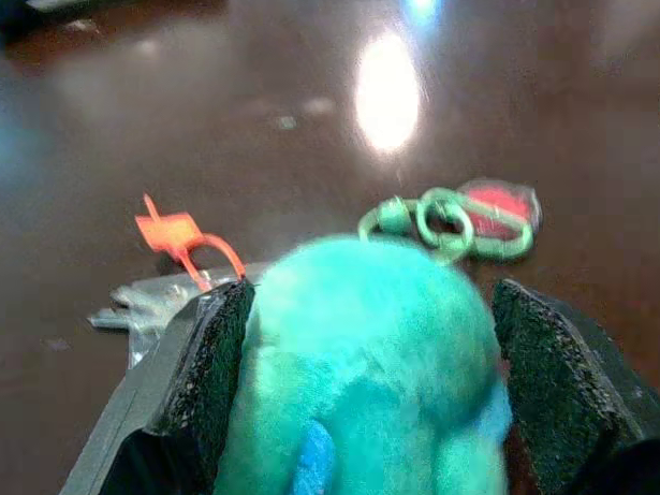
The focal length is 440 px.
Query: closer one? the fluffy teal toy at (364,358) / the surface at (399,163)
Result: The fluffy teal toy at (364,358) is in front.
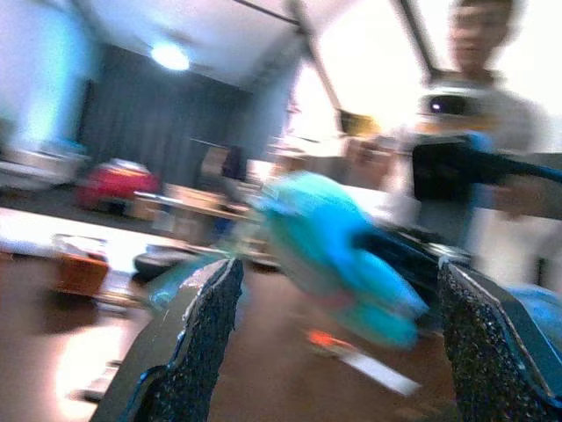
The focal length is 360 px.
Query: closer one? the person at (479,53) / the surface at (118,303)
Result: The surface at (118,303) is in front.
